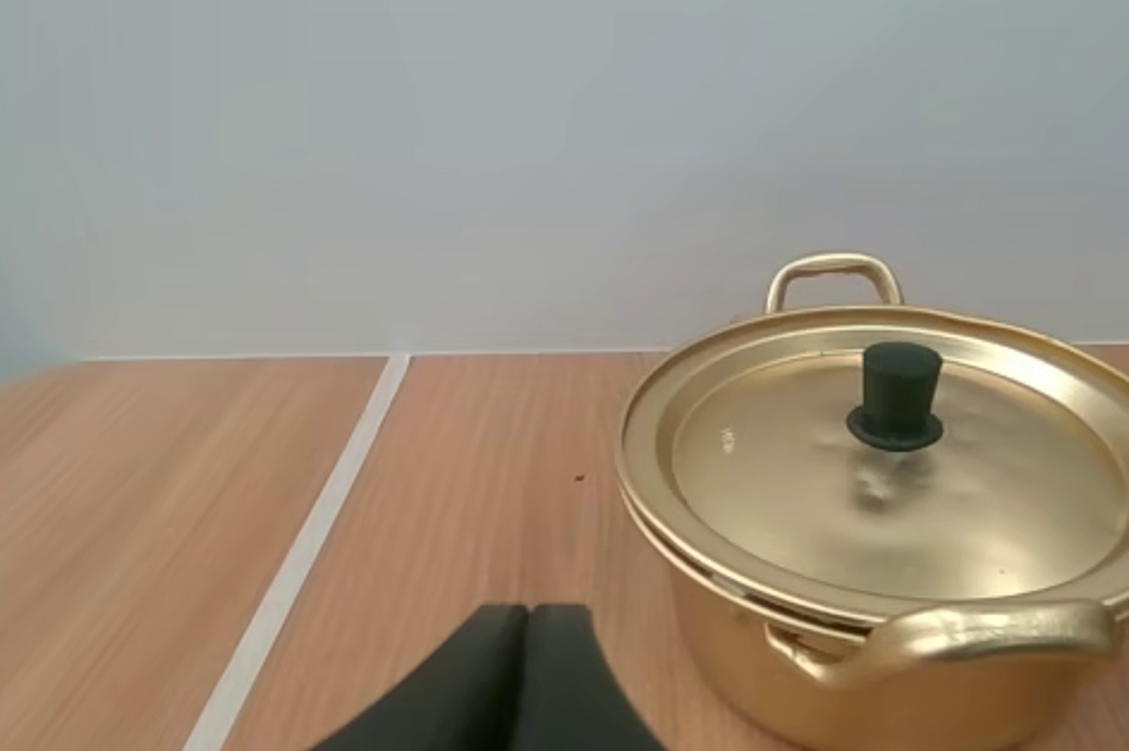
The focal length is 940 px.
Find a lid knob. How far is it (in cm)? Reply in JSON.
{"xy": [898, 424], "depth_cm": 26.8}
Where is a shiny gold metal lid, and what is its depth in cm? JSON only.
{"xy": [1058, 486], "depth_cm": 25.8}
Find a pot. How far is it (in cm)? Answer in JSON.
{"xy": [914, 510], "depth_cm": 24.8}
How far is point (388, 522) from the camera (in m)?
0.37
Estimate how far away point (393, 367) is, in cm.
49.1
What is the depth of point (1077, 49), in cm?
40.9
